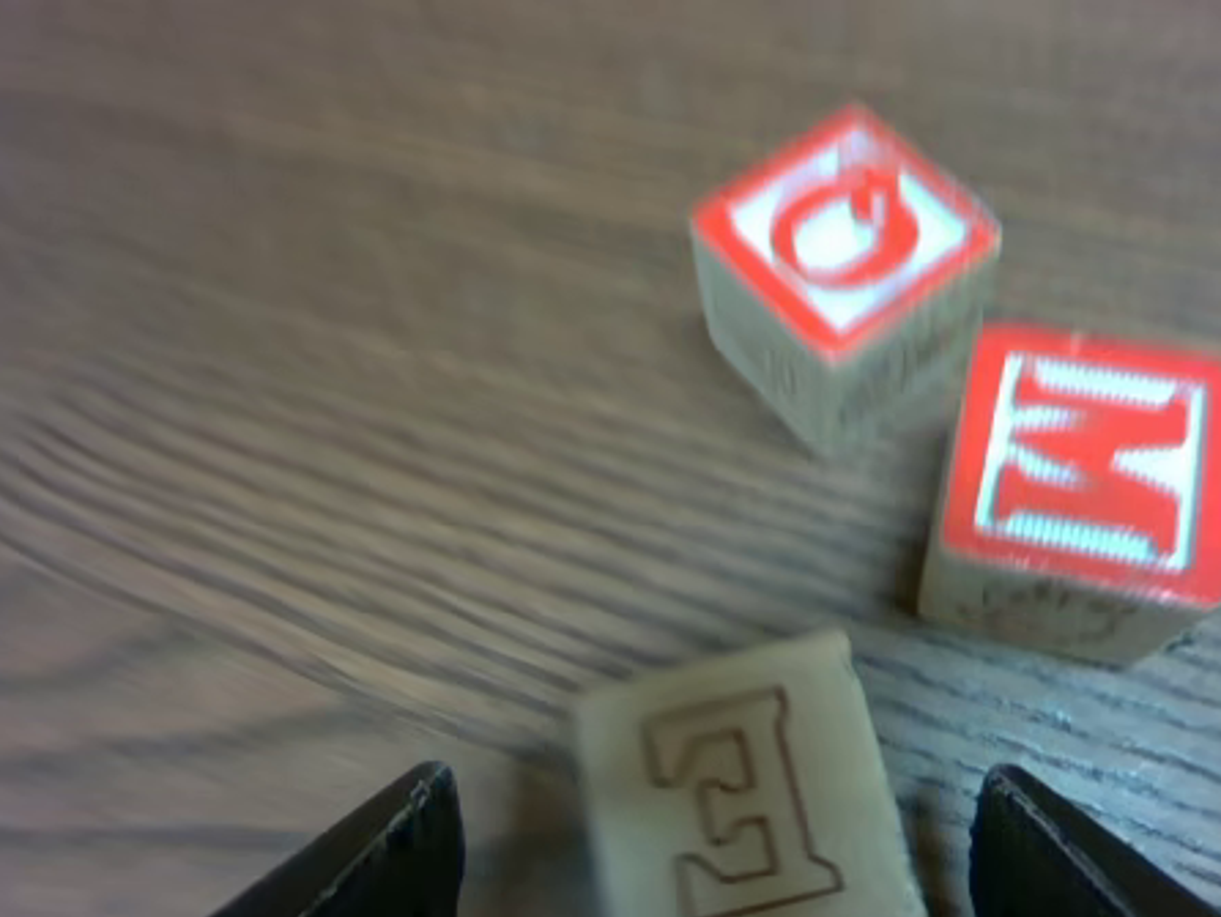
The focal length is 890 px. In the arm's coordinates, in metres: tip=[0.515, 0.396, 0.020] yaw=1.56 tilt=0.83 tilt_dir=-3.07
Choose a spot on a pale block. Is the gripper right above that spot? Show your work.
Pale block: pixel (740, 806)
Where the gripper would land: (710, 814)
Error right in the image ~ 0.004 m
Error up in the image ~ 0.000 m
Image right, in the arm's axes = (cos(yaw), sin(yaw)) = (cos(1.56), sin(1.56)) = (0.011, 1.000)
Image up, in the arm's axes = (-sin(yaw), cos(yaw)) = (-1.000, 0.011)
Move = error right * image right + error up * image up = 0.004 * (0.011, 1.000) + 0.000 * (-1.000, 0.011) = (0.000, 0.004) m
Target = tip + move = (0.515, 0.396) + (0.000, 0.004) = (0.515, 0.400) m
Length of the move = sqrt(0.000**2 + 0.004**2) = 0.004 m
Lined up (within 0.02 m)? 0.004 < 0.02, so yes
